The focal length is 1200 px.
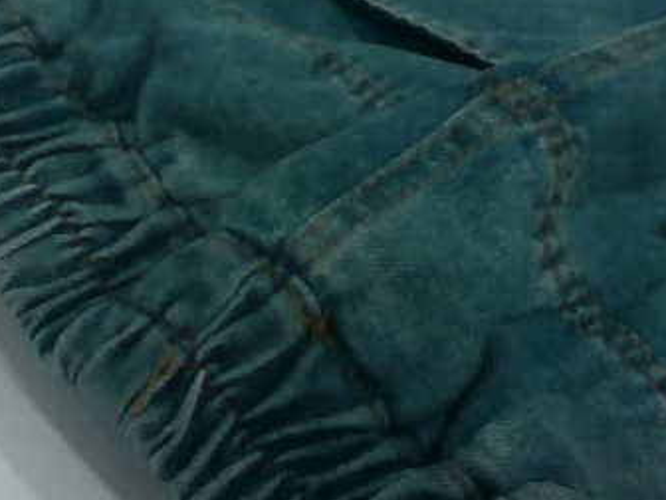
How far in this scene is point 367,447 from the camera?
0.22m

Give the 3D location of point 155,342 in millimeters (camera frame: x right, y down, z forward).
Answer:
(-33, 17, 224)

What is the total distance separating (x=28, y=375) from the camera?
8.99 inches

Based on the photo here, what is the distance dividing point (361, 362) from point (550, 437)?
3.8 cm

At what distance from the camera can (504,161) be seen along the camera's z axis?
268mm

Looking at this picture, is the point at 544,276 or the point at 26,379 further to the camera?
the point at 544,276

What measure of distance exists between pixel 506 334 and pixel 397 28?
0.357ft

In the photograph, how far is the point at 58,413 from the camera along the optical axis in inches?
8.82

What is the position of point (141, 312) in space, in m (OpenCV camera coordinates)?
(-0.036, 0.012, 0.228)

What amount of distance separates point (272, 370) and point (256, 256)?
0.085 ft

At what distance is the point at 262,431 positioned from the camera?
21.6 centimetres

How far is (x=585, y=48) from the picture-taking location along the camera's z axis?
29.1 centimetres

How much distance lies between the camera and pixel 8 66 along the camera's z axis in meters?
0.26

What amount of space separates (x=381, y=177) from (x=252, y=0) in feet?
0.27

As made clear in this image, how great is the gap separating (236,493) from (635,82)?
146mm

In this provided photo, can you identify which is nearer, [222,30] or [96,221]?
[96,221]

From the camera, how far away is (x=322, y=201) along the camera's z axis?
250mm

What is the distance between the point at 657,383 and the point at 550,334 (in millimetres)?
23

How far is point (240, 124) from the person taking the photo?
0.26m

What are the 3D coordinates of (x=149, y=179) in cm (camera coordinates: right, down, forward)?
(-3.8, -1.5, 25.1)

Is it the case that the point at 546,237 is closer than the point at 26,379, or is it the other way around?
the point at 26,379
